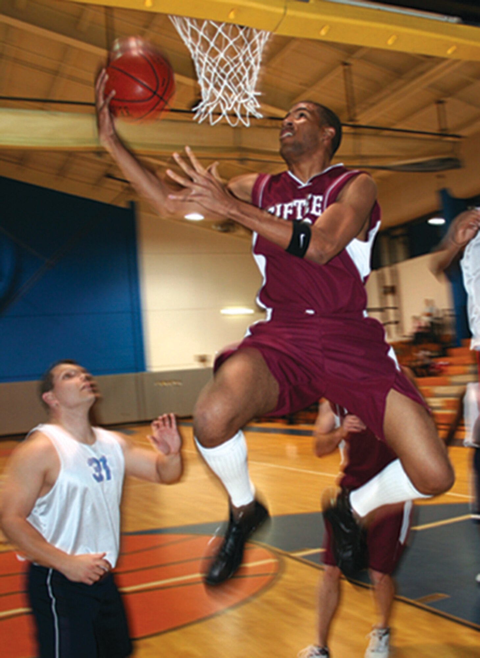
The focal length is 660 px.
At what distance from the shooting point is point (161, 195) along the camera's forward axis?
97.9 inches

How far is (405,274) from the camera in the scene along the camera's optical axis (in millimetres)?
15469

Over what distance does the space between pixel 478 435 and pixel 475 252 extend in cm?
97

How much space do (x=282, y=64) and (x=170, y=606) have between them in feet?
26.7

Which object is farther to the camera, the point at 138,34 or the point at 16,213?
the point at 16,213

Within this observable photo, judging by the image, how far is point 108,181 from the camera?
15.2 m

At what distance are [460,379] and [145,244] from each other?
844 centimetres

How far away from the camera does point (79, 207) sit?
15.9 metres

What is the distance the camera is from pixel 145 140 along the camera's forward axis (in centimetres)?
816

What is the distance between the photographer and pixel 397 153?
10.2 metres

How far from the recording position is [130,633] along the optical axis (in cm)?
280

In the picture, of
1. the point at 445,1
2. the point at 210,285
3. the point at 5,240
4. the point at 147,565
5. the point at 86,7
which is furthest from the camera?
the point at 210,285

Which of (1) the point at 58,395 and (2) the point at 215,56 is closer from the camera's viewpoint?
(1) the point at 58,395

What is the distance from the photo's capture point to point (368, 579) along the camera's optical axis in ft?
12.8

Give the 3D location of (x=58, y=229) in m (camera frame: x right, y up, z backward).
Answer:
(-4.27, 2.33, -15.52)

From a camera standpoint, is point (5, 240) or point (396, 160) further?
point (5, 240)

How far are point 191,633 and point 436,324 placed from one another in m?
11.5

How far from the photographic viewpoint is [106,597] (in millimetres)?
2371

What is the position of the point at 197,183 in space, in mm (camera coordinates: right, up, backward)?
(-134, 463, -2105)

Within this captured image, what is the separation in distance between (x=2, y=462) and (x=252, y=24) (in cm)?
871

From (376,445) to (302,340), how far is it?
883 millimetres

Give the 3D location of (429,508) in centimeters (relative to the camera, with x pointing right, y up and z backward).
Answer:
(162, -154, -565)

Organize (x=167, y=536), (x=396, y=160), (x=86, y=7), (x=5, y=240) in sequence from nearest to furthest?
1. (x=167, y=536)
2. (x=86, y=7)
3. (x=396, y=160)
4. (x=5, y=240)
